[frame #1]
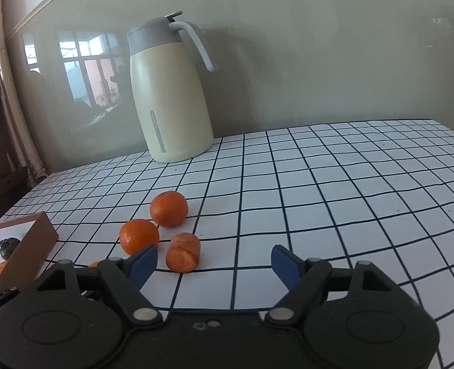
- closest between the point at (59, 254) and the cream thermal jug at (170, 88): point at (59, 254)
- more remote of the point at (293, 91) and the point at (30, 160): point at (30, 160)
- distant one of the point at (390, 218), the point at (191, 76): point at (191, 76)
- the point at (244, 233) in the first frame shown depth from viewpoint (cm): 22.0
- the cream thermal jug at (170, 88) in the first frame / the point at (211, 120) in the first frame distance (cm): 16.2
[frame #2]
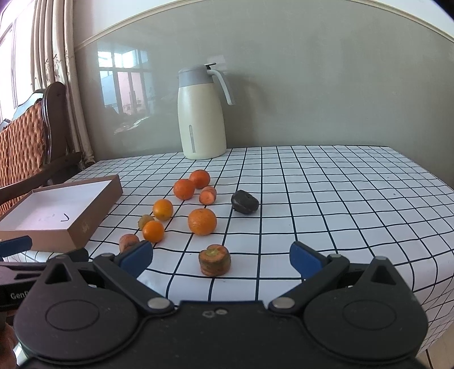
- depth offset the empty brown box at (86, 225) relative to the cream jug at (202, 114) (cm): -25.9
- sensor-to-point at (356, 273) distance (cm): 7.3
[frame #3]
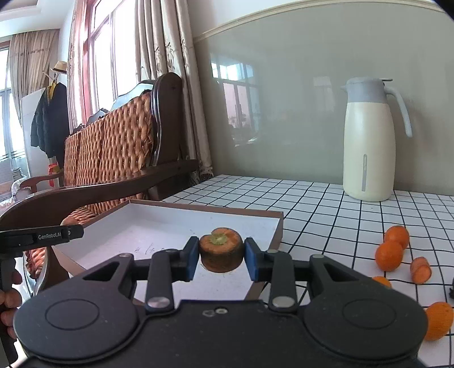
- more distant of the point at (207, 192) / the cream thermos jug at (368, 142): point at (207, 192)
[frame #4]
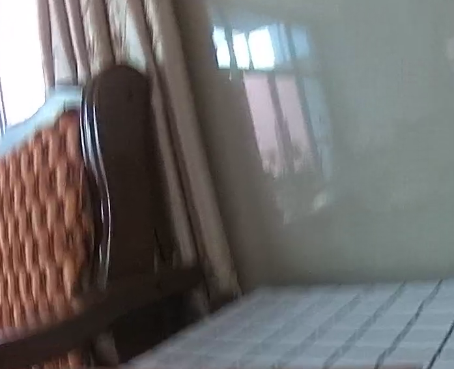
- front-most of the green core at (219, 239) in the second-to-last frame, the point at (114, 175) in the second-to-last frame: green core at (219, 239) in the second-to-last frame
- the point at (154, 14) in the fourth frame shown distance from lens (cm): 77.5
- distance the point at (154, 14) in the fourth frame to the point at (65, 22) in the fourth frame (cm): 22.3
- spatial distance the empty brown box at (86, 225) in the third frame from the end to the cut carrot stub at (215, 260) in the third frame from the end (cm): 23.3
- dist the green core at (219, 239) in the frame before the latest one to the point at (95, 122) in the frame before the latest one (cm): 124.7
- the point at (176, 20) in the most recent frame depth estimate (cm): 81.6
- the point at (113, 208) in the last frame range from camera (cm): 70.4
